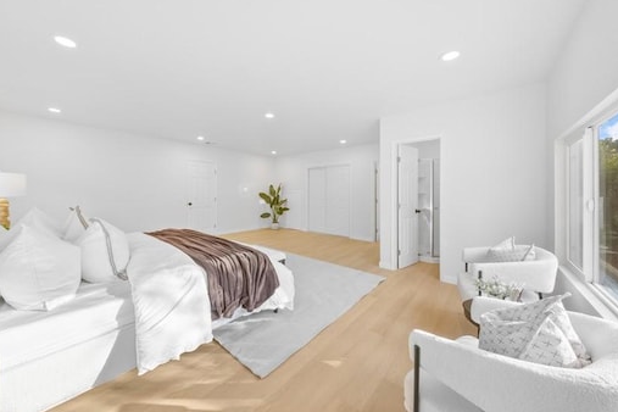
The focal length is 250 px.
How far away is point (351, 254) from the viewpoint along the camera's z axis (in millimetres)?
5064

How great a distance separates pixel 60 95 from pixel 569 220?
5.86 metres

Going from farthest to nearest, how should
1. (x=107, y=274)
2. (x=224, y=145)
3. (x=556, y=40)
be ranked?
(x=224, y=145), (x=556, y=40), (x=107, y=274)

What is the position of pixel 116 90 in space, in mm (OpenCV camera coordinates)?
(-2378, -1418, 2804)

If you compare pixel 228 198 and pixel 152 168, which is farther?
pixel 228 198

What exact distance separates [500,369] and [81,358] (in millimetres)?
2080

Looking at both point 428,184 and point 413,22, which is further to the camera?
point 428,184

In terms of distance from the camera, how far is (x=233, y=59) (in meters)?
2.20

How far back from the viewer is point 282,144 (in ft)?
20.3

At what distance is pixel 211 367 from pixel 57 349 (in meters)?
0.91

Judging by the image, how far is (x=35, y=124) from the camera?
3739 mm

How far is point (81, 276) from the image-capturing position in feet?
5.47

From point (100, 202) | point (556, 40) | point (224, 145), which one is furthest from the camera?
point (224, 145)

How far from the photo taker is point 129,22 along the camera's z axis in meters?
1.65

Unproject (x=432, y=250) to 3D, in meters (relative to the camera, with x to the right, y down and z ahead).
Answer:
(2.15, 0.77, 4.76)

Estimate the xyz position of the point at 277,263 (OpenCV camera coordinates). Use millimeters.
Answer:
(-363, 594, 2653)

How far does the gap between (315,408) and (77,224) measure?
2428 mm

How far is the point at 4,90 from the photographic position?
273 centimetres

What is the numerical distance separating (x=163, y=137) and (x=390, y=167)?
4.79m

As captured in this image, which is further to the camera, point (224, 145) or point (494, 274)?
point (224, 145)

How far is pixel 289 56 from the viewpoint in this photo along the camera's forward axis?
2.20 meters

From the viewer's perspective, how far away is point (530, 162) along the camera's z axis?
3079 millimetres

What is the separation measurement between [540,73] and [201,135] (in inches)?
211
